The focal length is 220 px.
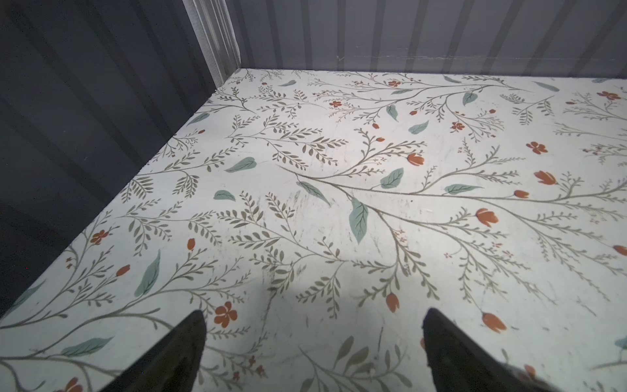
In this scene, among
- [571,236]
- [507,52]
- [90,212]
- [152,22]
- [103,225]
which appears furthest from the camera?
[507,52]

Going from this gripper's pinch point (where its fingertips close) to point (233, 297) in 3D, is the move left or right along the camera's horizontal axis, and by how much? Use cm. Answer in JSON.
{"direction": "left", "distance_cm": 5.4}

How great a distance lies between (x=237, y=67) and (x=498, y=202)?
446mm

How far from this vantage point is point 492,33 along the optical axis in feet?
1.012

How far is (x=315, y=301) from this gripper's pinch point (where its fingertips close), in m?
0.052

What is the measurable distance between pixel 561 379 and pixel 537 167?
15.9 centimetres

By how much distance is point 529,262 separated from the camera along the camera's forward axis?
0.149 metres

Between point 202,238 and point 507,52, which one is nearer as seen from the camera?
point 202,238

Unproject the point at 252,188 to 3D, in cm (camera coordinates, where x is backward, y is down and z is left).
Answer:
(-20.8, -0.6, 5.8)

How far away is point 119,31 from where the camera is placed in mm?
248

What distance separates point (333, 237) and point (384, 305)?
2.18 inches

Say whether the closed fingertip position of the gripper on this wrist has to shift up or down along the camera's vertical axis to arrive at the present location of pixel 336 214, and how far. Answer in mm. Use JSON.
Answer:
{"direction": "up", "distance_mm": 36}

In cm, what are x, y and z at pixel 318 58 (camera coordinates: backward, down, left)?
(-38.7, -22.5, -0.8)

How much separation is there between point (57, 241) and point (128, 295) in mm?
133

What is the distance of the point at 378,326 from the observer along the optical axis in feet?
0.436

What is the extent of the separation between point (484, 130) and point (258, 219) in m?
0.247

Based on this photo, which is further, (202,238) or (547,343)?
(202,238)

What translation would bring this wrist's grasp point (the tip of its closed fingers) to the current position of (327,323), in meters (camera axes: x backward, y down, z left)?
(-0.042, 0.023, -0.009)

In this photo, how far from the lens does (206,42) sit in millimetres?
368

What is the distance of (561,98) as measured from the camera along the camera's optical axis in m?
0.258

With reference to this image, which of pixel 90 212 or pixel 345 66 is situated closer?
pixel 90 212

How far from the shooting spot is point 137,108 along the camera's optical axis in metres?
0.277

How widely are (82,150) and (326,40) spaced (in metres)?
0.353

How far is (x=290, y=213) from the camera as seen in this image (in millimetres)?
188

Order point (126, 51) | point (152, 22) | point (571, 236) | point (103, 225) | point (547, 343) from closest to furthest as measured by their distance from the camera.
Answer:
point (547, 343)
point (571, 236)
point (103, 225)
point (126, 51)
point (152, 22)

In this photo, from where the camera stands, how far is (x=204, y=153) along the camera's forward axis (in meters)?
0.246

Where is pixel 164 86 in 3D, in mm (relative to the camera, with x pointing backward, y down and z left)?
(-310, -144, 211)
